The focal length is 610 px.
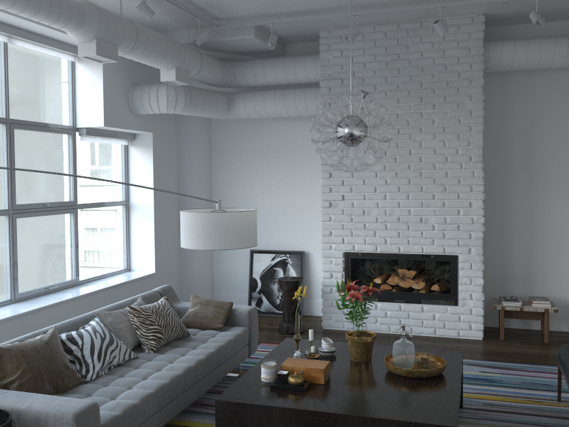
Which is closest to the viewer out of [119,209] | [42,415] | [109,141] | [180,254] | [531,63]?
[42,415]

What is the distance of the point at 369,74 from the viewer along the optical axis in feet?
20.6

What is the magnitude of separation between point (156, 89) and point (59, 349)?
326 cm

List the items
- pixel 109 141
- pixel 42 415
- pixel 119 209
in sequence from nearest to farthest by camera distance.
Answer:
pixel 42 415, pixel 109 141, pixel 119 209

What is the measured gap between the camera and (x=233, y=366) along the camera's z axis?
15.6 feet

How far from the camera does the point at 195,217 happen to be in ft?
10.6

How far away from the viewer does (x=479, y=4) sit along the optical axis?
559cm

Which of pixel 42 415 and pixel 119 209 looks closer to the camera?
pixel 42 415

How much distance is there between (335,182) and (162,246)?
2149 millimetres

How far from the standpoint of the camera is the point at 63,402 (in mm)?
3034

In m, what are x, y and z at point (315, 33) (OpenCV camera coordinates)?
(0.35, -1.98, 6.64)

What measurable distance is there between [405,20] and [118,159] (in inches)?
1445

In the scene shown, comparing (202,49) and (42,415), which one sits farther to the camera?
(202,49)

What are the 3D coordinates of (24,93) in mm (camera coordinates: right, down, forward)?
(-10369, -4789, 23878)

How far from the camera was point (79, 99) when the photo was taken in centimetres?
592

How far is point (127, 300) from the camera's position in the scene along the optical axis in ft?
15.9

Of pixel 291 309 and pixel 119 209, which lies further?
pixel 119 209

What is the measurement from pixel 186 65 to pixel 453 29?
267cm

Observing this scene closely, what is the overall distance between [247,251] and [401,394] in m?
4.15

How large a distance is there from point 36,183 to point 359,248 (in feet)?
69.0

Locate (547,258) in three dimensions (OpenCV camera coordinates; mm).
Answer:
(2766, 473, 6426)

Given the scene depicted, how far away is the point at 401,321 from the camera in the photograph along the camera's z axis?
20.8 ft

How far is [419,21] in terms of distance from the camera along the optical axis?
609 centimetres
